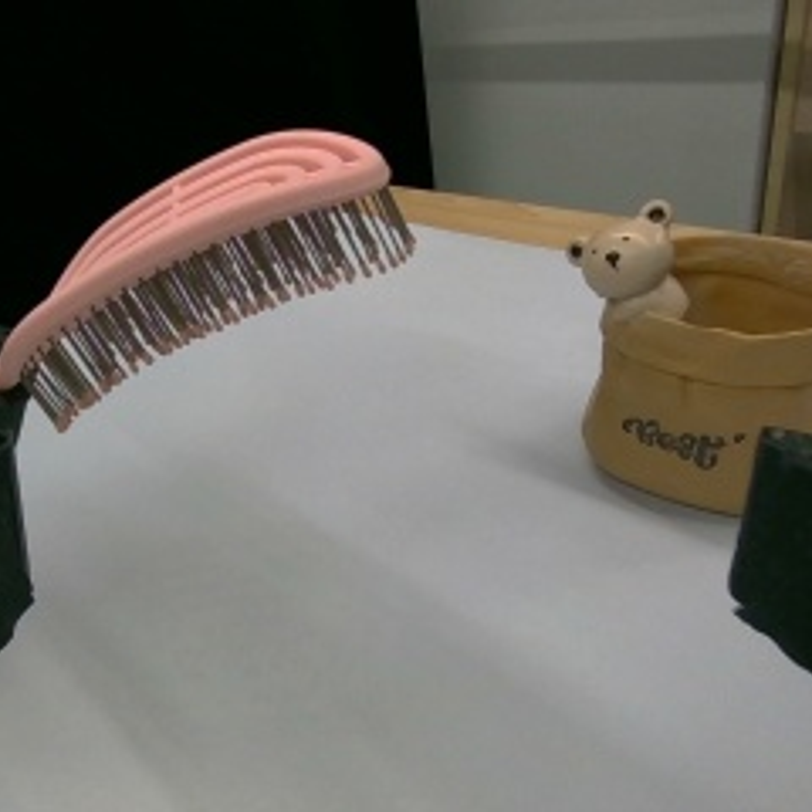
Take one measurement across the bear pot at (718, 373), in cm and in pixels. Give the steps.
True size ≈ 9.7 cm
Opposite edges: (656, 492), (732, 236)
Size in the image = √((732 - 656)² + (492 - 236)²) = 267 px
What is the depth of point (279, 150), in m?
0.206
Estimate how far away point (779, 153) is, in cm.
125.6
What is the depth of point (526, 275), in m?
0.437
